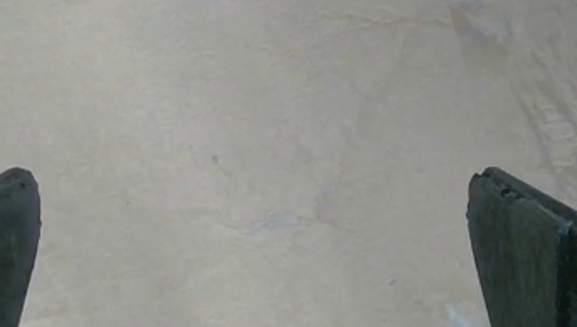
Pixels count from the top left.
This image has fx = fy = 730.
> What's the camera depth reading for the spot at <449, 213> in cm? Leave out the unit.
32.4
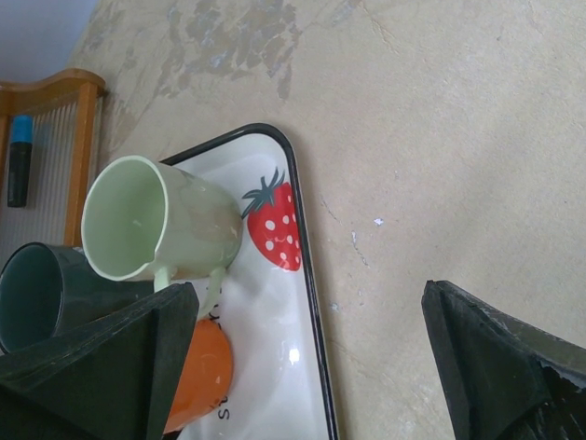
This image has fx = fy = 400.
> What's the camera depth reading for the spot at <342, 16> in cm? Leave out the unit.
33.4
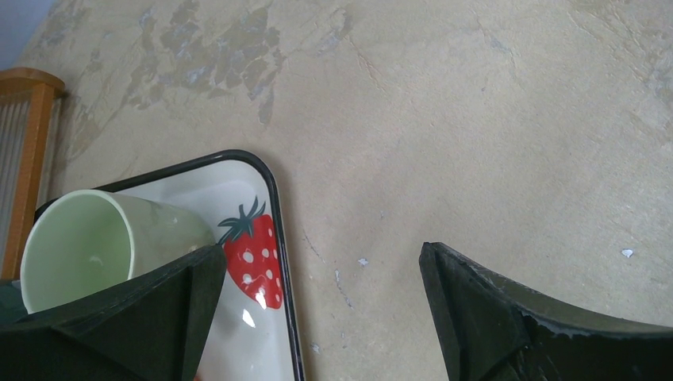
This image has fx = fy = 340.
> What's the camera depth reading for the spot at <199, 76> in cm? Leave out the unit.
31.8
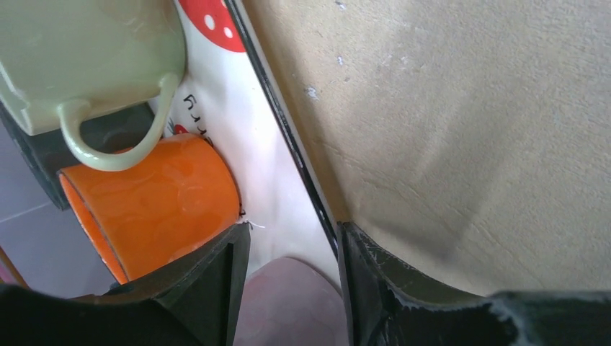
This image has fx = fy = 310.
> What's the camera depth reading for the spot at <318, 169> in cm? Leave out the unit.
16.2
